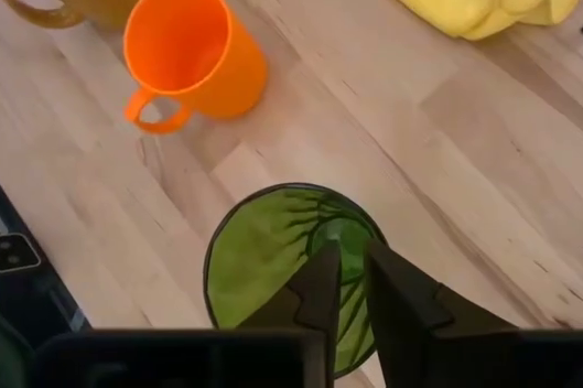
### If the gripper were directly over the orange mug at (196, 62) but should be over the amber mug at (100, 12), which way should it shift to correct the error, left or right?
Left

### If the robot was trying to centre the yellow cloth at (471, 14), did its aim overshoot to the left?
Yes

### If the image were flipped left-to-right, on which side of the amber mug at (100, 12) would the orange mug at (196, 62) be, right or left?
Left

